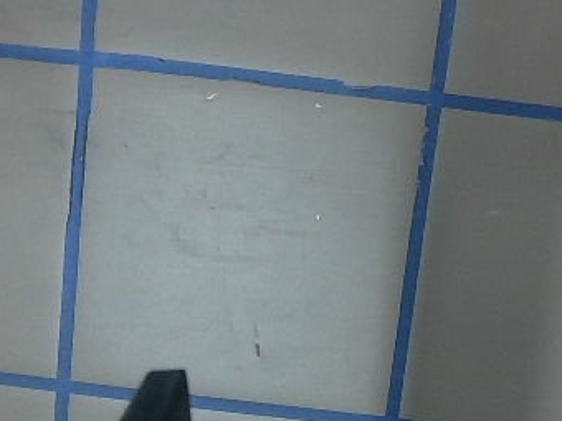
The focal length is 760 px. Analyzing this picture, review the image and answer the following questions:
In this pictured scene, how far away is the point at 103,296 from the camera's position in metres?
0.550

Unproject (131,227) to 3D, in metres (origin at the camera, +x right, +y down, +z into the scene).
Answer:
(-0.103, 0.011, 0.543)

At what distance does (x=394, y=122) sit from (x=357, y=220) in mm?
72

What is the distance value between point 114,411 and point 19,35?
0.882 ft

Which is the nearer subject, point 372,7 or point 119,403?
point 372,7

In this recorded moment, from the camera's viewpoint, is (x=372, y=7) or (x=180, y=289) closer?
(x=372, y=7)

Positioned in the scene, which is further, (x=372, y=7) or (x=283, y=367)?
(x=283, y=367)

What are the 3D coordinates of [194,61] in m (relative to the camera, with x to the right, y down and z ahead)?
(-0.058, -0.101, 0.526)

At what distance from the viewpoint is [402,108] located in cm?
51.6

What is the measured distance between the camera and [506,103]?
1.681 feet

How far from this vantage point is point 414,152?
20.45 inches

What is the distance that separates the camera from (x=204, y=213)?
0.538 meters

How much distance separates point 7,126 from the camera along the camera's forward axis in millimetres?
543

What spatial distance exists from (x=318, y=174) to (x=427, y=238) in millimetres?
89

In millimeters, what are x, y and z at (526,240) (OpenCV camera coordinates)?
(172, 21, 524)

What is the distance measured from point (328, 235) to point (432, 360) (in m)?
0.117

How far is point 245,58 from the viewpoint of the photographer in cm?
52.2

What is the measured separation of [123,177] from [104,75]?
71mm

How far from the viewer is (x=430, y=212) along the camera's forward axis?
52.5 centimetres

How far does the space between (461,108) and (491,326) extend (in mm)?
156

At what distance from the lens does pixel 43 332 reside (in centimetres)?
55.7
